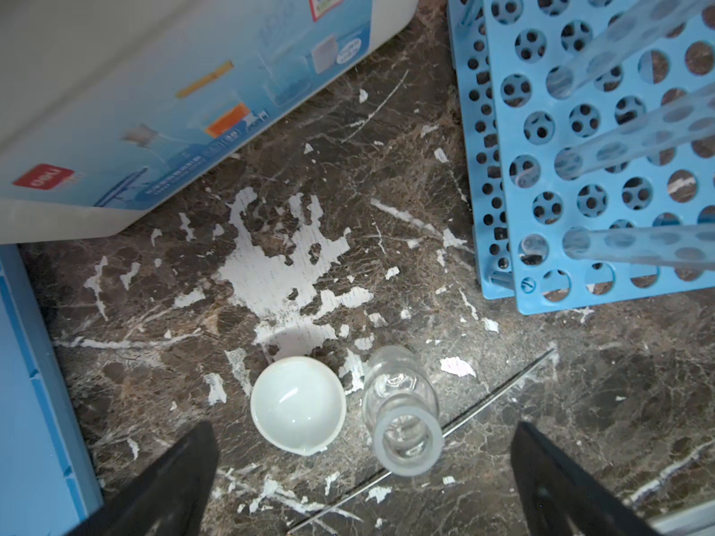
Report the depth value at pixel [620, 396]. No need to be exact. 22 cm.
Which one is closer to the lens, pixel [392, 441] or pixel [431, 56], in this image? That would be pixel [392, 441].
Estimate the distance between the camera and pixel [348, 144]. No need to be exact. Maybe 22 cm.
